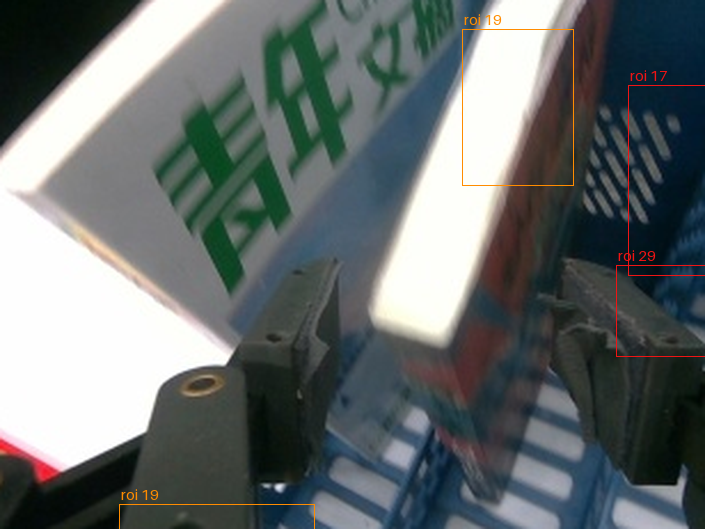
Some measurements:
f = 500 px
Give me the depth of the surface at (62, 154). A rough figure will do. 5 inches.
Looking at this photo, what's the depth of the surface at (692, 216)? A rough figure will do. 9 inches.
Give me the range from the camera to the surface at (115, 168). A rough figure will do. 5 inches.
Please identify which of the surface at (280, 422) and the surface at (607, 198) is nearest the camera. The surface at (280, 422).
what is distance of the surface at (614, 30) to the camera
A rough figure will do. 8 inches.
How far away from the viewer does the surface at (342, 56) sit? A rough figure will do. 7 inches.
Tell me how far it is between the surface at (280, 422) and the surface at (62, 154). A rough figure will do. 3 inches.
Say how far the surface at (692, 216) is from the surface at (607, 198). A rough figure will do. 3 inches.
